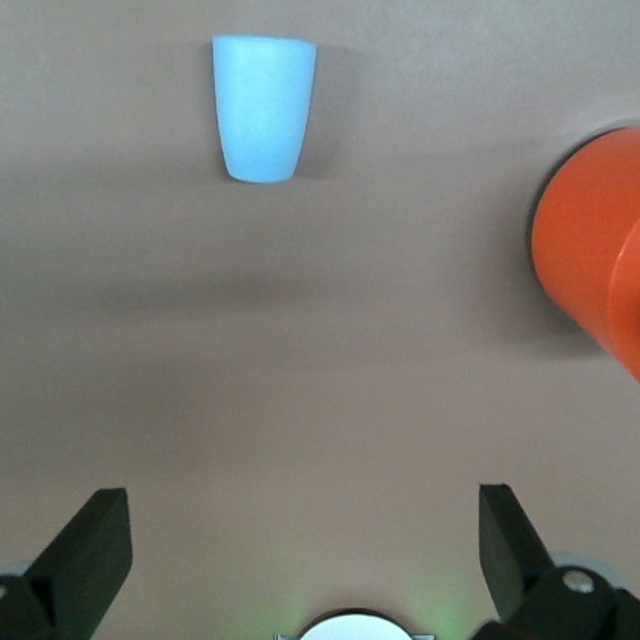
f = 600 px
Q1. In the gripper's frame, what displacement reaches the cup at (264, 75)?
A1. Left: 44 mm, up: 175 mm, forward: 289 mm.

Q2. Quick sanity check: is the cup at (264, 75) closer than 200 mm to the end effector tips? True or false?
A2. False.

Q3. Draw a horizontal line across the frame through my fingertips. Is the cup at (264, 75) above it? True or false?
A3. True.

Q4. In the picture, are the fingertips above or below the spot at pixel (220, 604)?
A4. Above.

